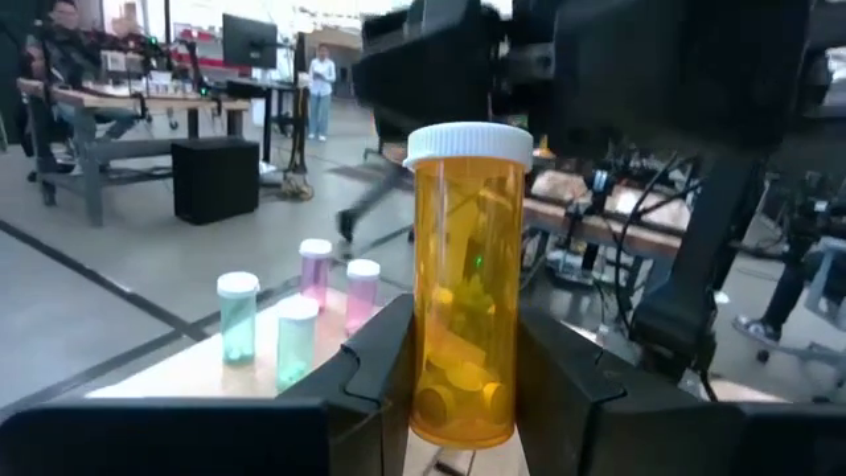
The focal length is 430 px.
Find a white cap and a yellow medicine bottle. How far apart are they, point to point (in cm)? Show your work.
White cap: at (454, 139), depth ≈ 8.6 cm
Yellow medicine bottle: at (468, 160), depth ≈ 8.6 cm
Difference in the image plane ≈ 0.5 cm
Depth difference = 8.6 − 8.6 = 0.0 cm
Distance = √(difference in the image plane² + depth difference²) = √(0.5² + 0.0²) = 0.5 cm
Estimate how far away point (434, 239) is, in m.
0.089
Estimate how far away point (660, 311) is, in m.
0.518
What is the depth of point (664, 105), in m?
0.143
